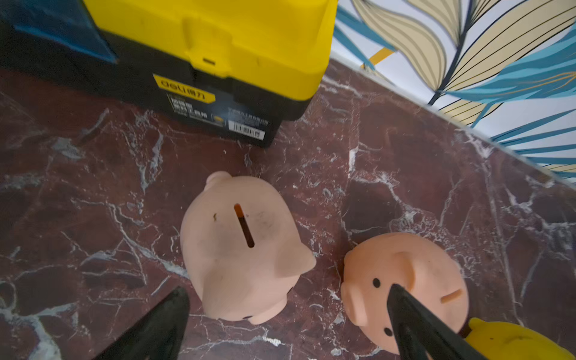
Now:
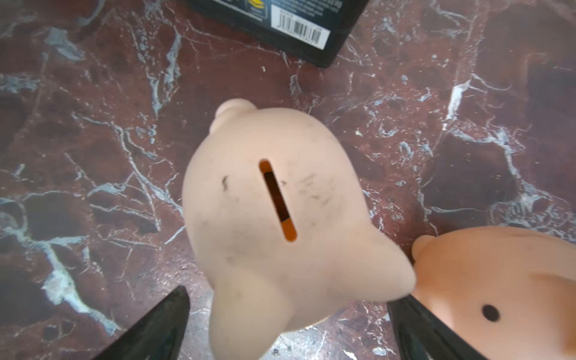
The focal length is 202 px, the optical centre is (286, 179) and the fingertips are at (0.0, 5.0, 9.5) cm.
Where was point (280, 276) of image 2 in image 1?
[245, 267]
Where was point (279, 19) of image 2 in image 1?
[234, 126]
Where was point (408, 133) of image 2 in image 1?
[327, 182]
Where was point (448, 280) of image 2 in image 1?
[357, 272]
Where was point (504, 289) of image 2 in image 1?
[381, 266]
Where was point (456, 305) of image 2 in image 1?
[362, 285]
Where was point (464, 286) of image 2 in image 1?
[364, 272]
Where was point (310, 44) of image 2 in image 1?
[255, 137]
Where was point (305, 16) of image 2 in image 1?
[249, 125]
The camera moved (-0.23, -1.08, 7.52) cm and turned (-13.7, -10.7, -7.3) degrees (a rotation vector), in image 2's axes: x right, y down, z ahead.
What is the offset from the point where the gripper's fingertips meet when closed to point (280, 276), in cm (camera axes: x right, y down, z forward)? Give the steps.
In image 1: (245, 267)
Lens distortion: small
With the camera's turn undone = (245, 267) rotated by (13.7, 10.7, 7.3) degrees = (278, 210)
Shift in y = 210 - 276 = -66 px
Pixels from centre = 210 - 179 = 31 px
Depth = (focal length × move down - pixels from centre × move ahead) / shift = (202 × (-1.08) - 31 × 7.52) / (-66) = (-218.16 - 233.12) / (-66) = -451.28 / (-66) = 6.8 cm
Right of the camera ≈ -0.2 cm
Down from the camera ≈ 3.1 cm
From the fingertips = (right, down, depth) - fingertips = (-0.2, 3.1, 6.8) - (0.0, 5.0, 9.5) = (-0.2, -1.9, -2.7) cm
Is that point where the fingertips would close? no
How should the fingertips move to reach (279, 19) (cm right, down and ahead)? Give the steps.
In image 1: (234, 126)
Lens distortion: small, but non-square pixels can throw off triangulation
Estimated depth ≈ 14.0 cm
Right of the camera ≈ -0.5 cm
Down from the camera ≈ -10.4 cm
From the fingertips = (right, down, depth) - fingertips = (-0.5, -10.4, 14.0) - (0.0, 5.0, 9.5) = (-0.5, -15.4, 4.5) cm
Is that point where the fingertips would close? no
